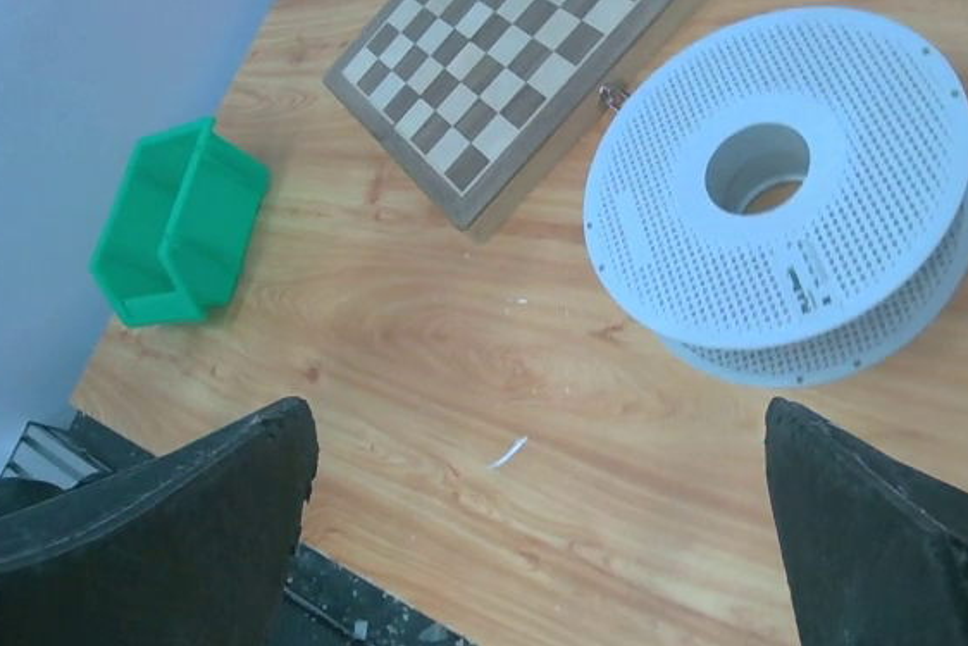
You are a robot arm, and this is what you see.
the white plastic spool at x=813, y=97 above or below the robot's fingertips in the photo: above
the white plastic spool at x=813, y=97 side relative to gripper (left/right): right
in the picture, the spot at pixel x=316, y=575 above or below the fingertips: below
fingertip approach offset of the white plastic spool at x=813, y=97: 25cm
